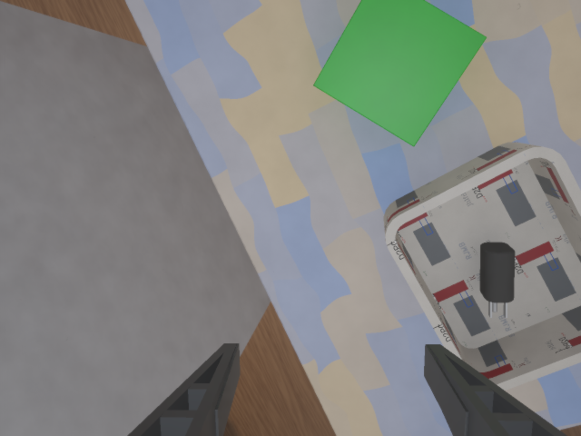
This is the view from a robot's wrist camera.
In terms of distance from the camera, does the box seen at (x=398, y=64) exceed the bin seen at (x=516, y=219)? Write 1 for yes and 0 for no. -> 0
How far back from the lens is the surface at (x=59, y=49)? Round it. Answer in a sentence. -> Measured from the camera, the surface at (x=59, y=49) is 0.83m away.
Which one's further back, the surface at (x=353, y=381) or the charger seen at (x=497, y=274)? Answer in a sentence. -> Given the surface at (x=353, y=381) and the charger seen at (x=497, y=274), the farther one from the lens is the surface at (x=353, y=381).
